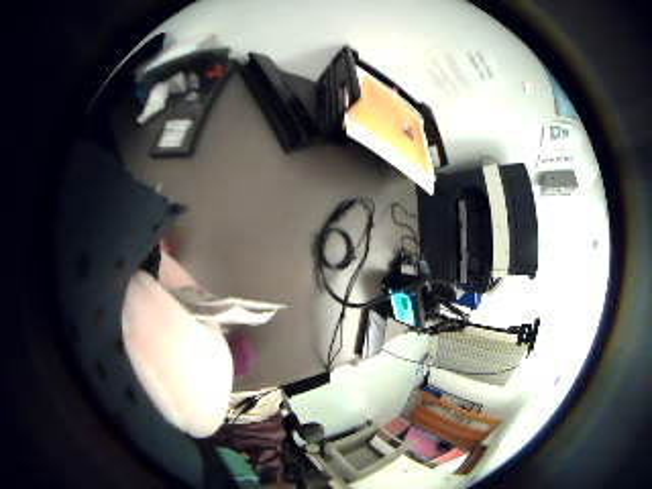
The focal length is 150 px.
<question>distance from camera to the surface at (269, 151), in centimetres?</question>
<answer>Estimated at 25.1 cm.</answer>
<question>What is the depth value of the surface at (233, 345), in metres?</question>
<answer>Roughly 0.202 m from the viewpoint.</answer>
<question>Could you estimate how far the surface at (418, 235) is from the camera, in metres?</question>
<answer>The surface at (418, 235) sits about 0.479 m away.</answer>
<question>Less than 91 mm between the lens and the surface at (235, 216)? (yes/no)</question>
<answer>No</answer>
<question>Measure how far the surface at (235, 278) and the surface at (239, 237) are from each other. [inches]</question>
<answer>2.6 in or so.</answer>
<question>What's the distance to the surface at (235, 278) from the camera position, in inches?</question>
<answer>8.6 in.</answer>
